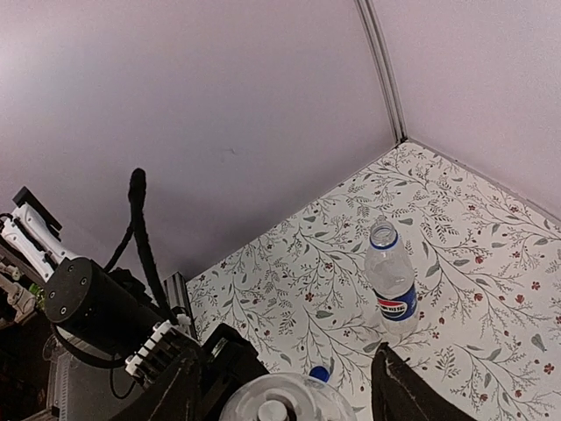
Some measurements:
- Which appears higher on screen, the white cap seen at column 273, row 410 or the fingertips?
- In the photo, the fingertips appear higher than the white cap seen at column 273, row 410.
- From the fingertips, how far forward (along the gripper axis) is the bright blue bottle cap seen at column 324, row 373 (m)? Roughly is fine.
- 0.21 meters along the approach axis.
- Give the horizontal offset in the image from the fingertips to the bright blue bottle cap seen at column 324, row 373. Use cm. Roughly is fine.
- About 7 centimeters right.
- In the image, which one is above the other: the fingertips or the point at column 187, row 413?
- In the image, the fingertips are above the point at column 187, row 413.
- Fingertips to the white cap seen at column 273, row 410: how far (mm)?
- Looks like 18 millimeters.
